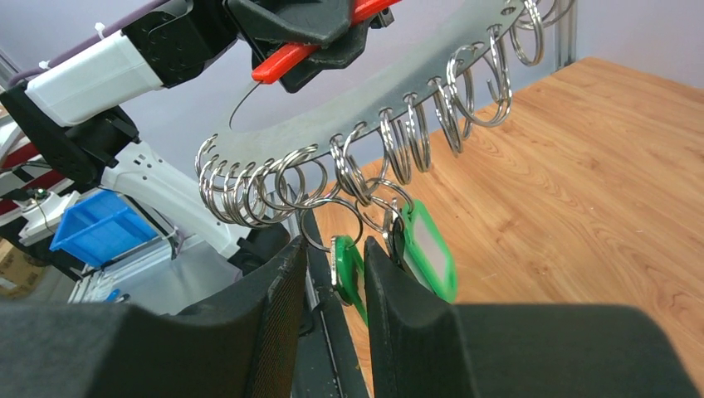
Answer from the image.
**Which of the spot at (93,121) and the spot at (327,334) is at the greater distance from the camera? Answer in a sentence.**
The spot at (327,334) is farther.

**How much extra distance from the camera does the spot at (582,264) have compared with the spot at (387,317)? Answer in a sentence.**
That's about 39.2cm.

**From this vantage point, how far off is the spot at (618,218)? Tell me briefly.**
48.7cm or so.

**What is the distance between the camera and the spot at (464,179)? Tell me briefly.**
Roughly 65.5cm from the viewpoint.

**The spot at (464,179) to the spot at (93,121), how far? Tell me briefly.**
Around 56.9cm.

